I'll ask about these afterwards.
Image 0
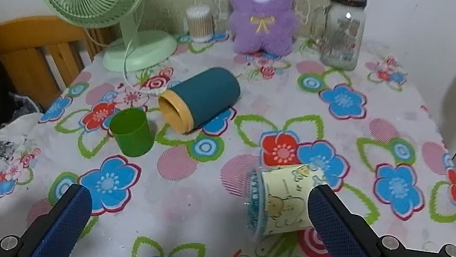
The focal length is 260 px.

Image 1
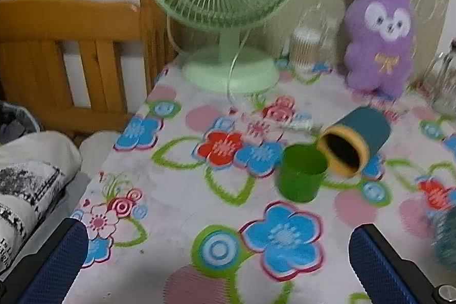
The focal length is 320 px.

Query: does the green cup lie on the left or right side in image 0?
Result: Left.
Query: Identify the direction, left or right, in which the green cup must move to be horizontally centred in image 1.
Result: Left.
